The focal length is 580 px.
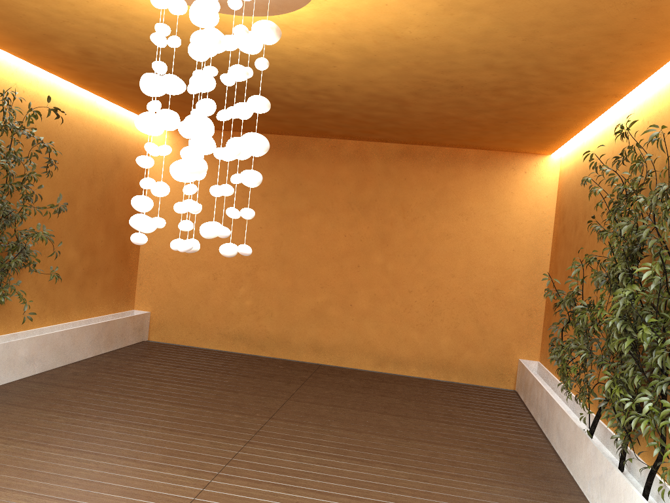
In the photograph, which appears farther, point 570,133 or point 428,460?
point 570,133

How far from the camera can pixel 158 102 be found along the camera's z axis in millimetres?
2974

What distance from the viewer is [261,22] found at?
118 inches

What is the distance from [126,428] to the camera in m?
4.52

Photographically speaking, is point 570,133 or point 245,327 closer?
point 570,133

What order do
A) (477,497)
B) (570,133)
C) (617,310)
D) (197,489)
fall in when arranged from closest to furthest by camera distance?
(617,310) → (197,489) → (477,497) → (570,133)

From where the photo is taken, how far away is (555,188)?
7292mm

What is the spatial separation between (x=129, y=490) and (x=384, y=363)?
4.54 metres

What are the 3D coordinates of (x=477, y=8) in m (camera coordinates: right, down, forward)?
(0.80, -1.36, 3.25)

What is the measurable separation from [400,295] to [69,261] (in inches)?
158

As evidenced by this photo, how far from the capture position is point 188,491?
11.6ft

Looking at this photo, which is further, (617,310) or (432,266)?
(432,266)

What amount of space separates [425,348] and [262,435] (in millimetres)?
3356

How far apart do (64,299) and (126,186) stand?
179cm

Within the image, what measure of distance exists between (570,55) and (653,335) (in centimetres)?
190

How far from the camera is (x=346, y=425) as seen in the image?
5.17 meters

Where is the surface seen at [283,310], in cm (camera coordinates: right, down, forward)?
(-69, 79, 783)

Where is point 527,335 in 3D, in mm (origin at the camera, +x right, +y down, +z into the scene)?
(2429, 1064, 7341)

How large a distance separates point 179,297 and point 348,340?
2.43 m

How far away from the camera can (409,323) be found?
24.8 feet

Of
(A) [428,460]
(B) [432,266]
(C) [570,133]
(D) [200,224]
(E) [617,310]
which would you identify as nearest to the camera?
(E) [617,310]

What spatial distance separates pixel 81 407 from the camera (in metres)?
4.93

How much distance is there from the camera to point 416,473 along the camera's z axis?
13.8 ft
